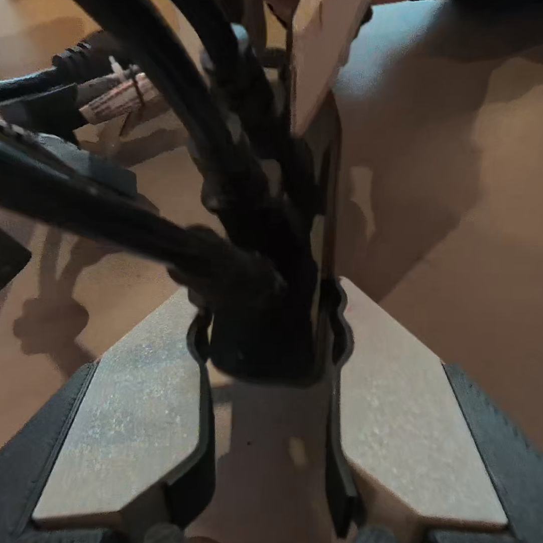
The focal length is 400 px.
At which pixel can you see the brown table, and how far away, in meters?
(521,253), 0.191 meters

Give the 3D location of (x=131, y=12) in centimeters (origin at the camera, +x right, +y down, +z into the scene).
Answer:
(-1.9, -3.5, 6.1)

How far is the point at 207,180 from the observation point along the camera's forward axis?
0.096 meters

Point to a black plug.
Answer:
(255,337)

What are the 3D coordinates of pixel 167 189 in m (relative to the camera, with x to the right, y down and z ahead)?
(-0.057, -0.042, 0.226)

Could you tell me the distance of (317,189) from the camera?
5.81 inches

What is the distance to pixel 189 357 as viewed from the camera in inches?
3.65

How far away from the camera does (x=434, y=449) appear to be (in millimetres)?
70

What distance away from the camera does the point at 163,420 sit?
0.075 meters

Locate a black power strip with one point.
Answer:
(328,191)

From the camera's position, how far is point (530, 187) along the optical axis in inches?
8.27

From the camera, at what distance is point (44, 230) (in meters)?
0.218

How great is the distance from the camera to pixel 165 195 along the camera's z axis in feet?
0.736
